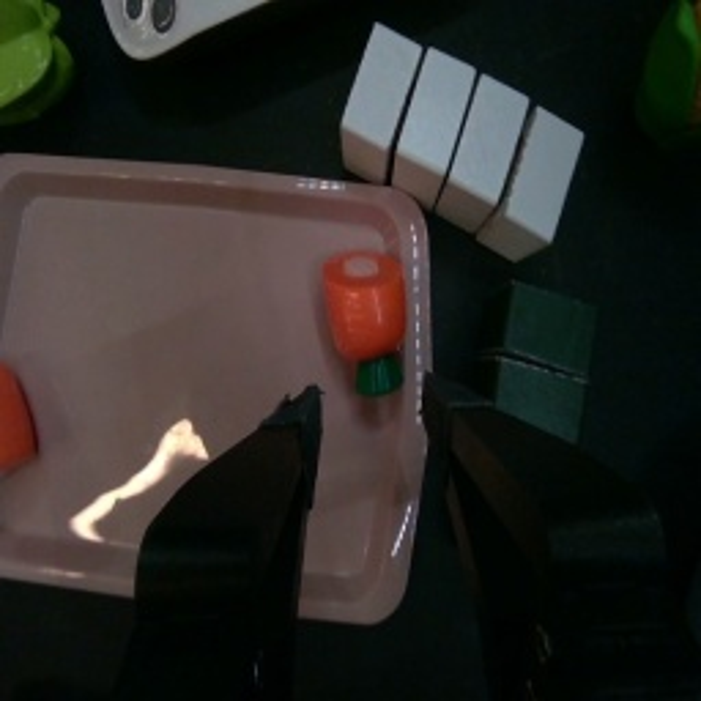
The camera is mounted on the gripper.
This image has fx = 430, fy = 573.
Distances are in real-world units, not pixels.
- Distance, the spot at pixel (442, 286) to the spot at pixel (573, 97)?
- 9.9 cm
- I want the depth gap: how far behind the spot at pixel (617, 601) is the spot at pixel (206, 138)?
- 15.1 cm
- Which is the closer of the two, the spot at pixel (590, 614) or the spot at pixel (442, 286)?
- The spot at pixel (590, 614)
